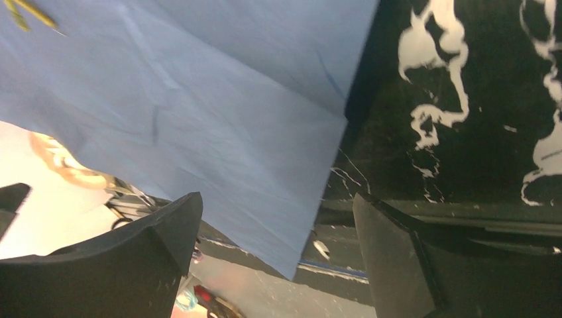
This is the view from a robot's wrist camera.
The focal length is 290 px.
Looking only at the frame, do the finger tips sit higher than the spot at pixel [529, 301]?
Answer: yes
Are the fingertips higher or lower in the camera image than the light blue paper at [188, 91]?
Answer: lower
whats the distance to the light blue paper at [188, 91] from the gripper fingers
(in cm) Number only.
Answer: 9.5
